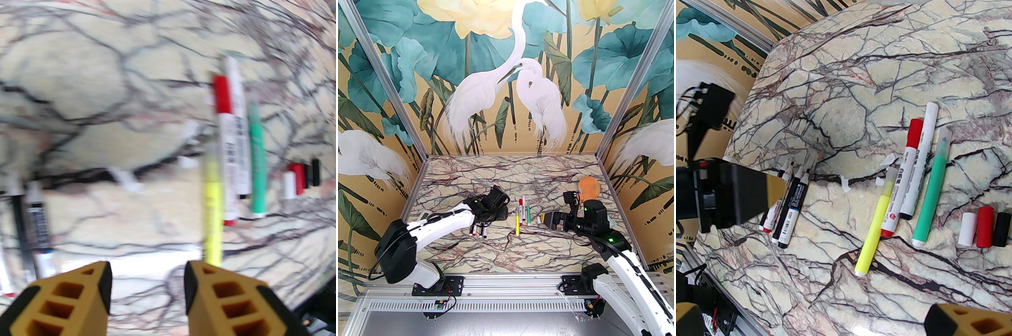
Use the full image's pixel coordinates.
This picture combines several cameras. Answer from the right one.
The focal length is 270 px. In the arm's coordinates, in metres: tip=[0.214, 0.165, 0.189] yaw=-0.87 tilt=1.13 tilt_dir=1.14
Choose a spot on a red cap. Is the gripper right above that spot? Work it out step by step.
Red cap: pixel (915, 132)
Where the gripper would land: (954, 289)
Offset right in the image ≈ -0.013 m
Offset up in the image ≈ 0.182 m
Image right, in the arm's axes = (cos(yaw), sin(yaw)) = (cos(-0.87), sin(-0.87)) = (0.645, -0.764)
Image up, in the arm's axes = (-sin(yaw), cos(yaw)) = (0.764, 0.645)
Move = offset right * image right + offset up * image up = -0.013 * (0.645, -0.764) + 0.182 * (0.764, 0.645) = (0.131, 0.127) m
New position = tip + move = (0.214, 0.165) + (0.131, 0.127) = (0.345, 0.292) m
Distance to move = sqrt(0.131^2 + 0.127^2) = 0.182 m
Lined up (within 0.02 m)? 0.182 >= 0.02, so no
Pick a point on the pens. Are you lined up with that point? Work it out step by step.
Pens: pixel (902, 188)
Where the gripper would land: (954, 289)
Offset right in the image ≈ -0.041 m
Offset up in the image ≈ 0.119 m
Image right, in the arm's axes = (cos(yaw), sin(yaw)) = (cos(-0.87), sin(-0.87)) = (0.645, -0.764)
Image up, in the arm's axes = (-sin(yaw), cos(yaw)) = (0.764, 0.645)
Move = offset right * image right + offset up * image up = -0.041 * (0.645, -0.764) + 0.119 * (0.764, 0.645) = (0.064, 0.108) m
New position = tip + move = (0.214, 0.165) + (0.064, 0.108) = (0.278, 0.273) m
Distance to move = sqrt(0.064^2 + 0.108^2) = 0.126 m
Lined up (within 0.02 m)? 0.126 >= 0.02, so no
